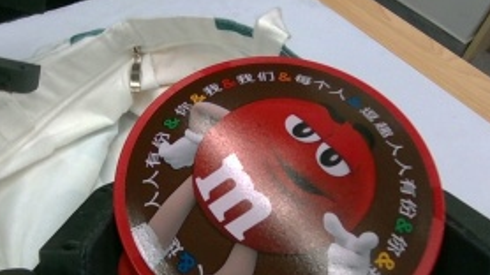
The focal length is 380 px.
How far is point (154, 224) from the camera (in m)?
0.076
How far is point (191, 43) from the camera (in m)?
0.303
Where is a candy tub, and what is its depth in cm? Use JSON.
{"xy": [279, 200], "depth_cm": 7.9}
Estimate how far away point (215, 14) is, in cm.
45.7
